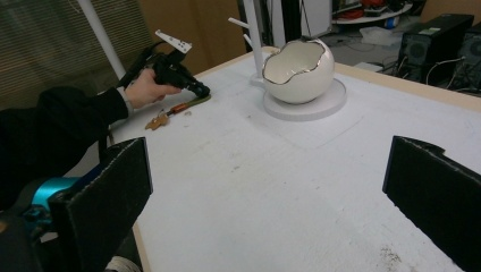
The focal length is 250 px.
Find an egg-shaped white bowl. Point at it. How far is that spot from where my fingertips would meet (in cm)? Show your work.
Where the fingertips would meet: at (259, 150), depth ~ 11.2 cm
Egg-shaped white bowl: at (301, 78), depth ~ 41.3 cm
Ahead = object depth - fingertip depth = 41.3 - 11.2 = 30.1 cm
Right of the fingertips ~ 9.3 cm
Down from the fingertips ~ -10.2 cm
Total distance = sqrt(ahead**2 + right**2 + down**2) = sqrt(30.1**2 + 9.3**2 + (-10.2)**2) = 33.1 cm
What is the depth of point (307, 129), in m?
0.428
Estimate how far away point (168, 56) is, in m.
0.547
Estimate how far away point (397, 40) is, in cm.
224.1
